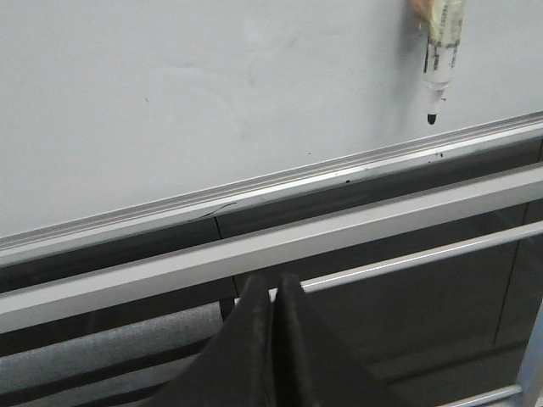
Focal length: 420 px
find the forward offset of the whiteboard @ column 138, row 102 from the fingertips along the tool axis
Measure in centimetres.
Approx. 11.2 centimetres.
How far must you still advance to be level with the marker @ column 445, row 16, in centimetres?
Approx. 11.5 centimetres.
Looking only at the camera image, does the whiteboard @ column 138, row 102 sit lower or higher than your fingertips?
Higher.
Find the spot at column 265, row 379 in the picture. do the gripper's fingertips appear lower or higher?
Higher.
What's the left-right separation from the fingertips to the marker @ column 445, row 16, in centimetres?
Right: 8.4 centimetres.
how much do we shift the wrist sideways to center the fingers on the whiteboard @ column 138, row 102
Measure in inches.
Left: 2.5 inches.
